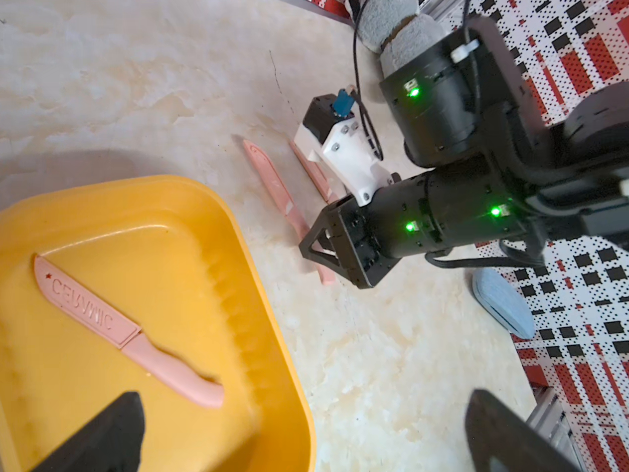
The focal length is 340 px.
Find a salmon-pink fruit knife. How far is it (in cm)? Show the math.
Location: (63, 291)
Edge pixels: (33, 270), (220, 405)
Apparent size = √((220 − 33)² + (405 − 270)²) = 231 px
Real size ≈ 16.9 cm
Distance = focal length × real size / apparent size = 340 × 16.9 / 231 = 24.9 cm
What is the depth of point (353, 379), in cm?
36.8
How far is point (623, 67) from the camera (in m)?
0.513
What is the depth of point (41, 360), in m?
0.224
